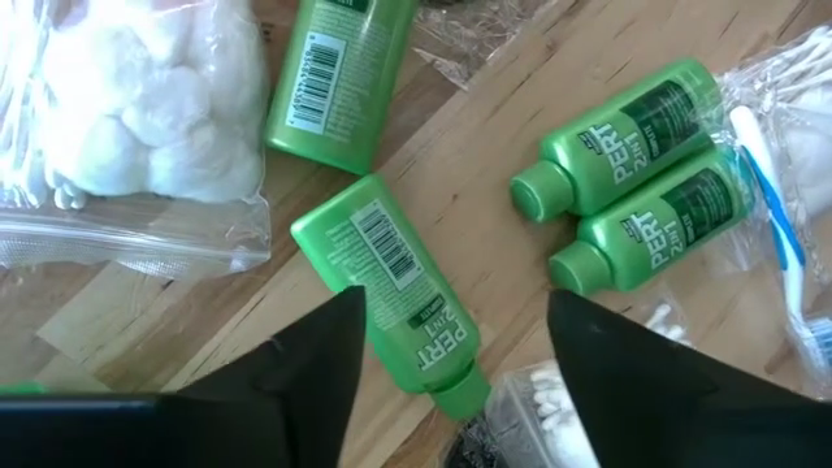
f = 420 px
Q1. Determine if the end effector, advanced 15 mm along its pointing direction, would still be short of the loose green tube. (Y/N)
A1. Y.

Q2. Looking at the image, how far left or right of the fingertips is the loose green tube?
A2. Just about 21 mm to the left.

